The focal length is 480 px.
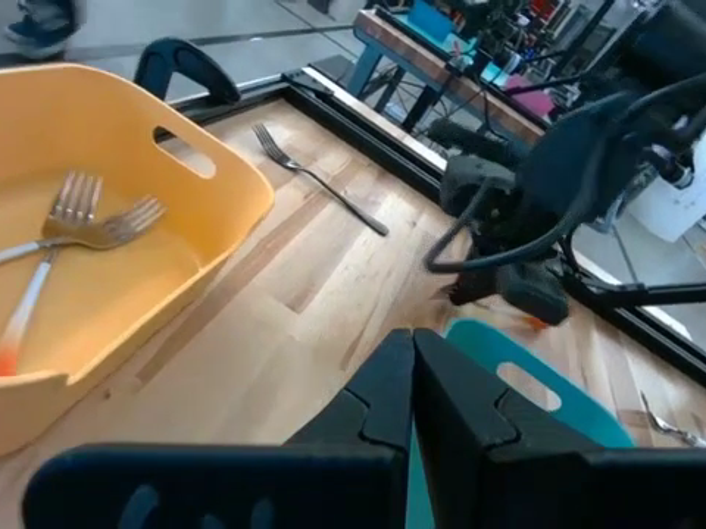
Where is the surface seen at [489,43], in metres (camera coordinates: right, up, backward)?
(0.447, 0.725, -1.543)

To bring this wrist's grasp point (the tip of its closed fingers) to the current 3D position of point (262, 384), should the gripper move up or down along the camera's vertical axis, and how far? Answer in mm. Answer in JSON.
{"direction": "down", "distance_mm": 51}

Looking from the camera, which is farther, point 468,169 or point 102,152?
point 468,169

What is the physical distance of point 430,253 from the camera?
51.3 centimetres

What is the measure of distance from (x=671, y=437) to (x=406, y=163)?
43.4 cm

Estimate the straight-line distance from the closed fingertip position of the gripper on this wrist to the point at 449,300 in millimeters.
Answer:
361

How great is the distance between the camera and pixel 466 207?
357 millimetres

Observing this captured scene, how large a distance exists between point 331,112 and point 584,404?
0.473 meters

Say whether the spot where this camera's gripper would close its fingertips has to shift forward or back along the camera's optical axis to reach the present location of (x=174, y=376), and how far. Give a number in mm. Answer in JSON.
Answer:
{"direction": "forward", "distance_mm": 150}

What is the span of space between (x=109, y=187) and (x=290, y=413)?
0.192m

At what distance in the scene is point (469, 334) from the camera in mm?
303

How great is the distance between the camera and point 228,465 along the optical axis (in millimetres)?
35

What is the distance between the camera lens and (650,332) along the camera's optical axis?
0.611 metres

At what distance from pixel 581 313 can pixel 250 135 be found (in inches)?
17.89

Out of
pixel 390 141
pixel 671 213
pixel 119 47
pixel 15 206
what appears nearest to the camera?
pixel 15 206

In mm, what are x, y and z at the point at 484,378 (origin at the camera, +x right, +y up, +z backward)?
(22, -19, -77)

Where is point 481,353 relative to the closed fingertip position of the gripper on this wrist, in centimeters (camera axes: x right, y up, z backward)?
(7.0, -3.8, -19.9)

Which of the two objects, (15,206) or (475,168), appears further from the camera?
(475,168)

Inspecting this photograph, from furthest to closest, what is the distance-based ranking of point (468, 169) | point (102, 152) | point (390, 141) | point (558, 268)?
point (390, 141)
point (558, 268)
point (468, 169)
point (102, 152)

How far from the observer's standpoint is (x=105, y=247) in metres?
0.295

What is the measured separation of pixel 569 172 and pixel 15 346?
31.1 cm

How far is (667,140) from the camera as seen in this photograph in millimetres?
286

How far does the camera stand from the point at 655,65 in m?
0.301

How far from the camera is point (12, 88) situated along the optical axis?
25.4 centimetres

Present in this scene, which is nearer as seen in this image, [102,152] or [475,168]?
[102,152]

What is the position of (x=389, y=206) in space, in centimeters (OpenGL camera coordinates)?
(4.2, 6.7, -54.8)

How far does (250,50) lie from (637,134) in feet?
11.275
